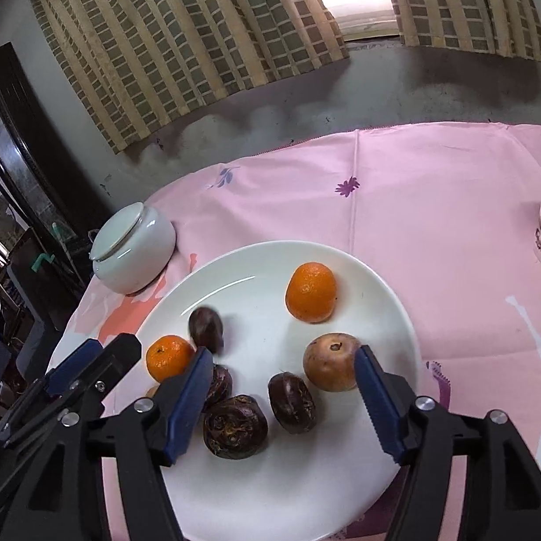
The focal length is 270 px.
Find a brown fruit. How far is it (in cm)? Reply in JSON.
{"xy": [329, 367], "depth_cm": 15.5}
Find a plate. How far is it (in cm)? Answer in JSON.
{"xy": [289, 501], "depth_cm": 13.4}
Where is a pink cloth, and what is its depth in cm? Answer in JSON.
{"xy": [442, 215], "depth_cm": 22.4}
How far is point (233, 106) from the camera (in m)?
0.75
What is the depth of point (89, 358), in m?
0.16
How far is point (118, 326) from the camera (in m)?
0.32
